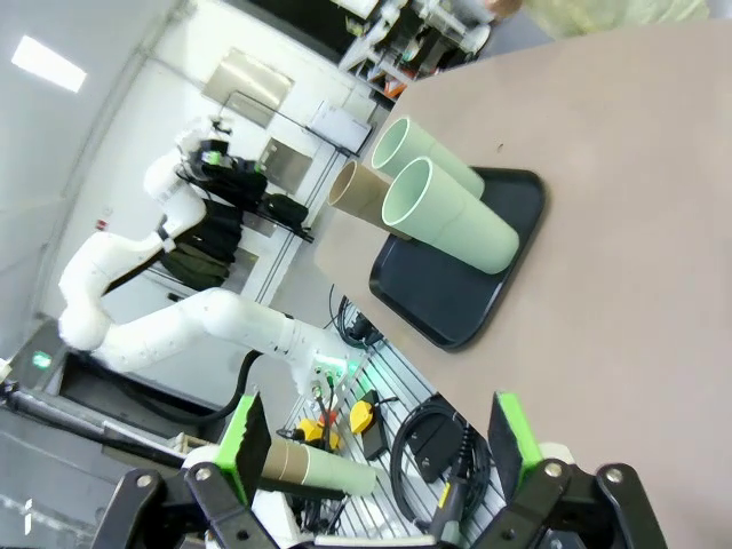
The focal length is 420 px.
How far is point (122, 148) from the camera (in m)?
3.51
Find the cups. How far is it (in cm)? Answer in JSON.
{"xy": [452, 217], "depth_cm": 43.7}
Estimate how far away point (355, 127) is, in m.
4.15
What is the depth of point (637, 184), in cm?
37.0
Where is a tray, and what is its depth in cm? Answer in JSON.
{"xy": [459, 299], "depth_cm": 55.6}
